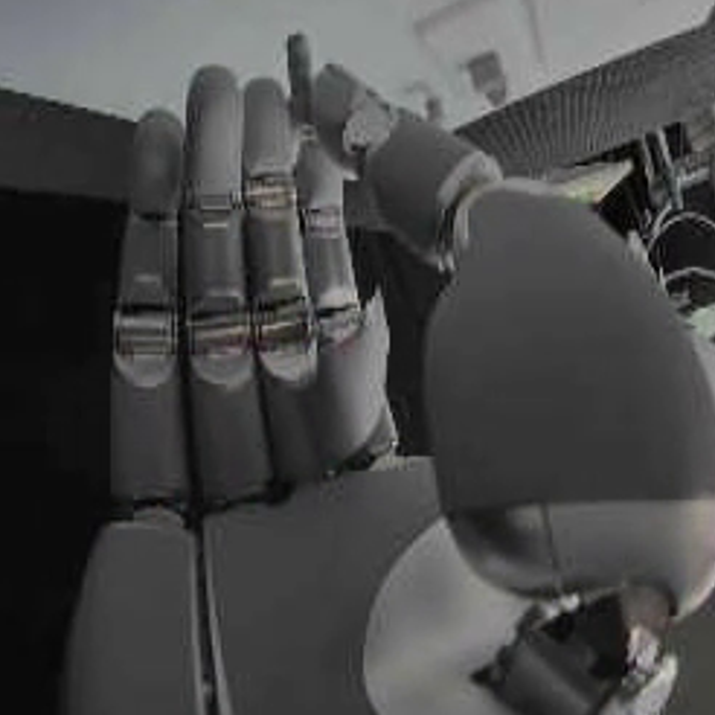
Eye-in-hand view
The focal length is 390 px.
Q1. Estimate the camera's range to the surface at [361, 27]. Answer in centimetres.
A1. 17.3cm or so.

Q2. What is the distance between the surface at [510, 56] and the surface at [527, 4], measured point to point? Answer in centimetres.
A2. Around 5.7cm, point to point.

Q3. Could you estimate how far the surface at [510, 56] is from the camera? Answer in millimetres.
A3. It's about 226mm away.

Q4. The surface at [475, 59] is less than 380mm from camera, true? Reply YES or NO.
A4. YES

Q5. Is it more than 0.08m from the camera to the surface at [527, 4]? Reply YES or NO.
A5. YES

